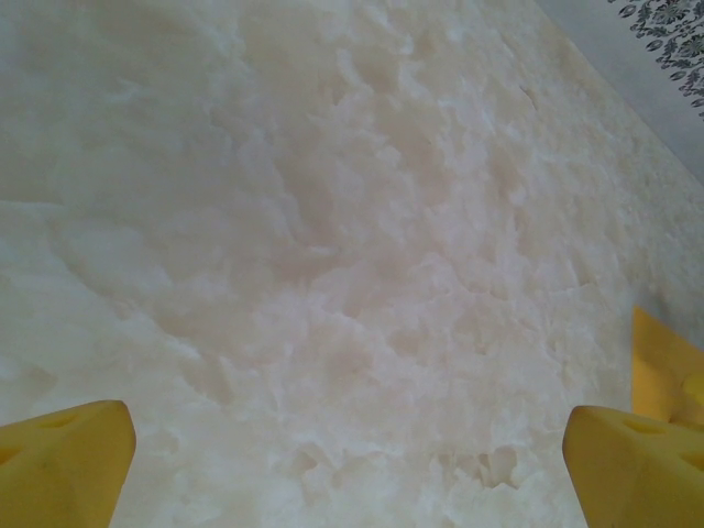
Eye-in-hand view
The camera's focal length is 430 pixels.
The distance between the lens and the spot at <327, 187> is 24.7 centimeters.
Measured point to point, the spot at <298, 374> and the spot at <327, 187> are 10.4 centimeters apart.
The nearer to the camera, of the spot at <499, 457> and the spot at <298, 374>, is the spot at <298, 374>.
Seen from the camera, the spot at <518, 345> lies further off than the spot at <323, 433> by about 10.0 centimeters.
